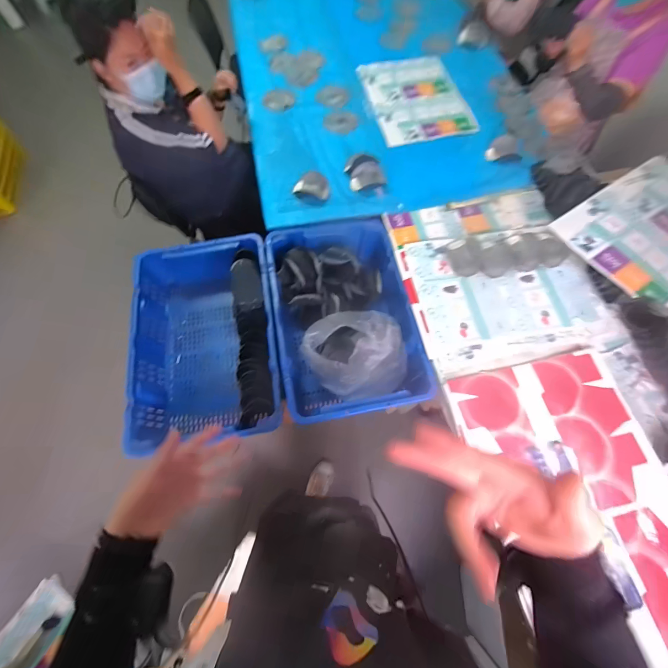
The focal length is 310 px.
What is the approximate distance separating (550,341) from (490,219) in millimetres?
498

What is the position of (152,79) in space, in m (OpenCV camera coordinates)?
(-0.609, -0.856, 1.052)

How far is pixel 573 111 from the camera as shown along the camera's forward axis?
1.578m

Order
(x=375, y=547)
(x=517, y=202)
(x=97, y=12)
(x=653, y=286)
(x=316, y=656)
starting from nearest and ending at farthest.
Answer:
(x=316, y=656) < (x=375, y=547) < (x=97, y=12) < (x=653, y=286) < (x=517, y=202)

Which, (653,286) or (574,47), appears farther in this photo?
(574,47)

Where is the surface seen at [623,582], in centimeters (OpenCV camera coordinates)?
(68.9, 59.2, 74.6)

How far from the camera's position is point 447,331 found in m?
0.965

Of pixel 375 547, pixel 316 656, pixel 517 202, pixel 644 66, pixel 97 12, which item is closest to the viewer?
pixel 316 656

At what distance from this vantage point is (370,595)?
0.382m

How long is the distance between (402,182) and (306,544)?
1248 millimetres

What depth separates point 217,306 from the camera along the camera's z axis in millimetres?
1166

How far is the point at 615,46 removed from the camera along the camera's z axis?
4.499 ft

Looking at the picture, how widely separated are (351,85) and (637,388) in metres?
1.660

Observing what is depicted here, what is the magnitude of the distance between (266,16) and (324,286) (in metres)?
1.709

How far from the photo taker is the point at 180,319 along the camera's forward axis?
1160 millimetres

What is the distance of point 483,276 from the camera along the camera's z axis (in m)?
1.034

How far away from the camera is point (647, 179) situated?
1.104 m

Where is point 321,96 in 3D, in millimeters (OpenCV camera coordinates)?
(-57, -1095, 1447)

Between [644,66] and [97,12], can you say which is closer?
[97,12]

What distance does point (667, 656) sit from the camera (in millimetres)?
707

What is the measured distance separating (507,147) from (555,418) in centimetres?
103.7

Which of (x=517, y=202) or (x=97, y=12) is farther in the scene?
(x=517, y=202)

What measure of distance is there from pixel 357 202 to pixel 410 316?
50.2cm
